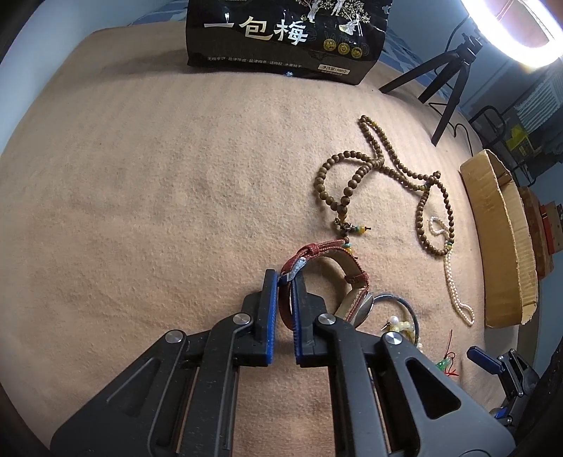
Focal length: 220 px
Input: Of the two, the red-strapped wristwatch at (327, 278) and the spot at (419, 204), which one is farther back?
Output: The more distant is the spot at (419, 204).
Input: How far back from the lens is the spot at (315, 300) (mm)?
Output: The camera is 95 mm from the spot at (315, 300).
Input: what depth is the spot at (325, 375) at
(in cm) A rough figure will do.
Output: Estimated at 12 cm.
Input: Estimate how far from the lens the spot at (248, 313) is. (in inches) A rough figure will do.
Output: It's about 3 in away.
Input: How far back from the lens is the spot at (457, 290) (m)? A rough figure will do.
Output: Roughly 0.17 m from the viewpoint.
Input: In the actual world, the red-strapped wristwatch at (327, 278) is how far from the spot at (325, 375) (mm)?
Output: Around 71 mm, point to point.
